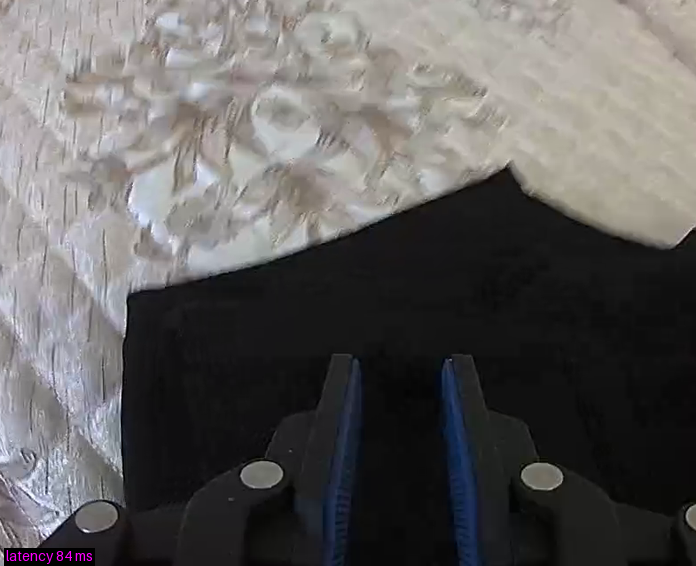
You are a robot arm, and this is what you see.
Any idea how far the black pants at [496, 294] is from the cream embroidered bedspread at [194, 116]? About 14.1 centimetres apart.
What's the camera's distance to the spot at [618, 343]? Roughly 17.2 centimetres.
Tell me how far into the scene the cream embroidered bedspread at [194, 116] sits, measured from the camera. The camera is 21.6 centimetres from the cream embroidered bedspread at [194, 116].
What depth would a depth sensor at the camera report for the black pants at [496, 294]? Roughly 17.9 centimetres.
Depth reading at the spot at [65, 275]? Roughly 16.7 centimetres from the viewpoint.
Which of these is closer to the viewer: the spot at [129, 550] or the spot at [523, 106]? The spot at [129, 550].
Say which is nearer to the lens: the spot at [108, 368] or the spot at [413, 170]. The spot at [108, 368] is closer.
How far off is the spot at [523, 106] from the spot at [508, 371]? About 15.1 centimetres, straight-line.
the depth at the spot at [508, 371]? I'd say 16.6 centimetres.
